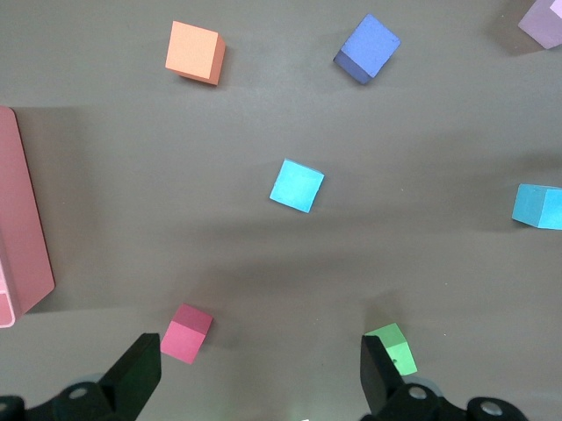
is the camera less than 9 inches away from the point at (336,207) No.
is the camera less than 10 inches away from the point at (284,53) No.
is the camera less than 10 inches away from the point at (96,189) No.
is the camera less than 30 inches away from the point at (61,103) Yes.
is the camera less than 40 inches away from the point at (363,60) Yes.
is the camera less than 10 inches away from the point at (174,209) No.
